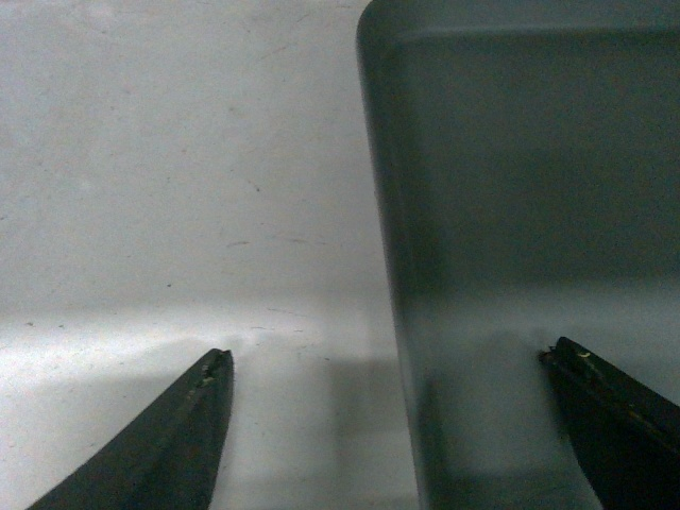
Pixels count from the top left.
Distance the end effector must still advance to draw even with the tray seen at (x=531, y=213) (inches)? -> 1.7 in
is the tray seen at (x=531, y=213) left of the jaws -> no
